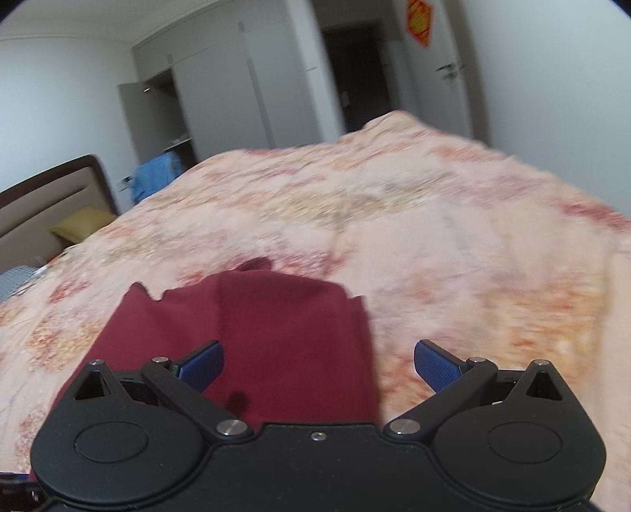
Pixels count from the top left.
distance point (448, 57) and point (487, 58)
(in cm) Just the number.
35.8
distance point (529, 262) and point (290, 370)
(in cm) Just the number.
23.1
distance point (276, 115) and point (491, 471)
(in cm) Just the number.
297.2
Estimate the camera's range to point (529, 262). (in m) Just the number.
0.226
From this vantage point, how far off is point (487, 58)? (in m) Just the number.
1.529
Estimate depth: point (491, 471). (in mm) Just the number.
38
